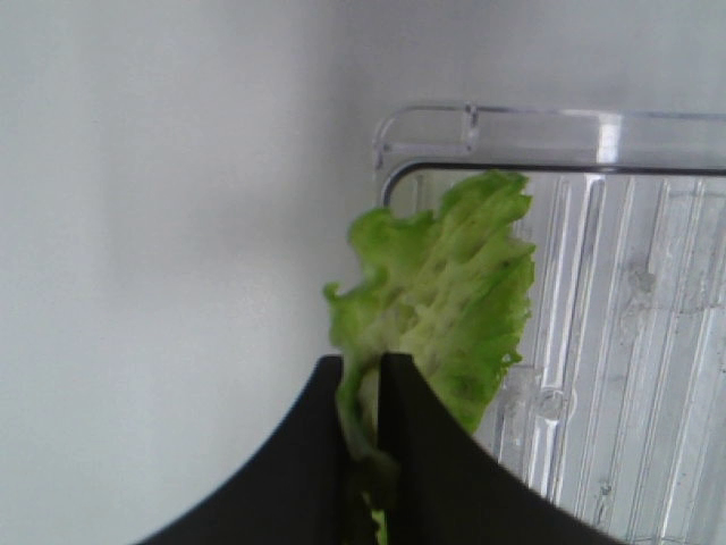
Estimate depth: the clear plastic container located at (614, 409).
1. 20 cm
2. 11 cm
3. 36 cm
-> 1.
